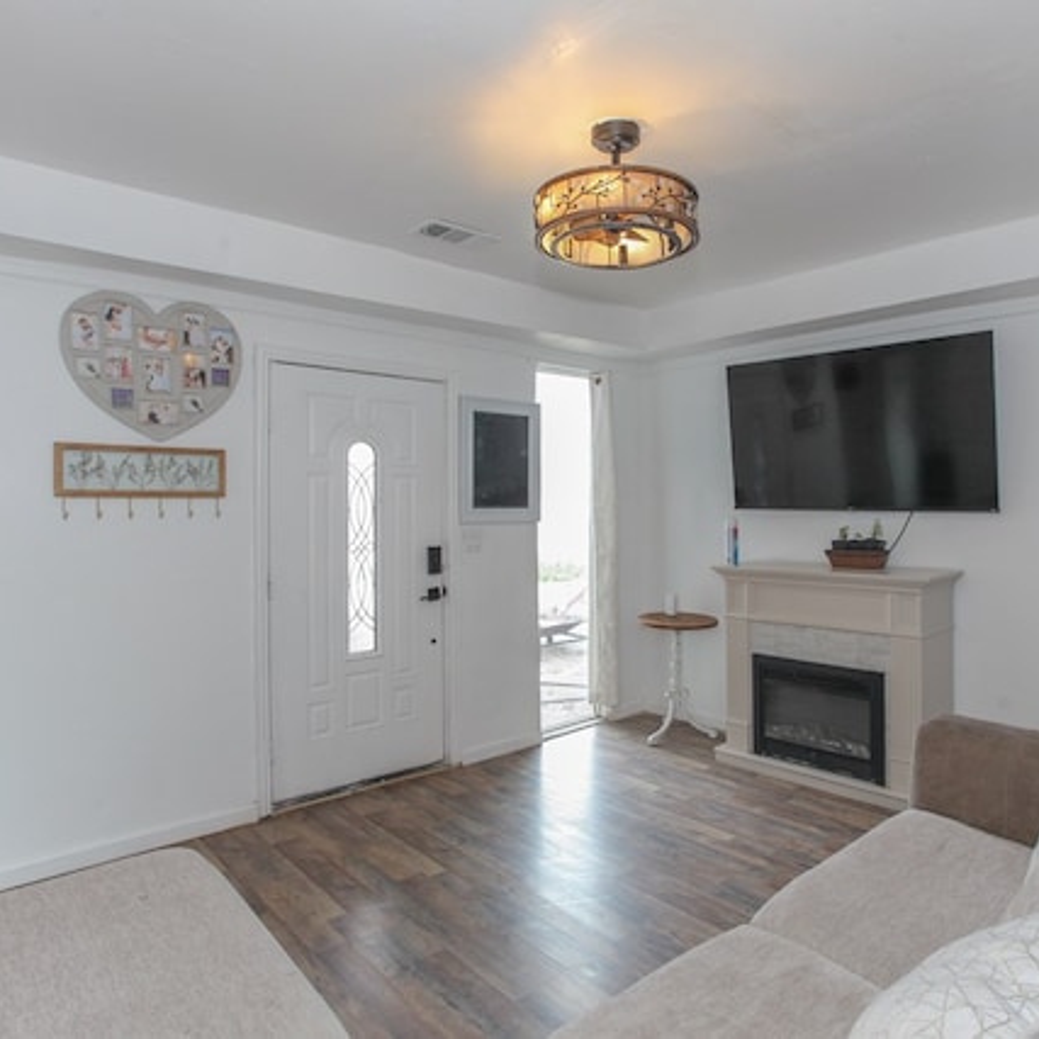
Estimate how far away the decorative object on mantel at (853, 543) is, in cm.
407.8
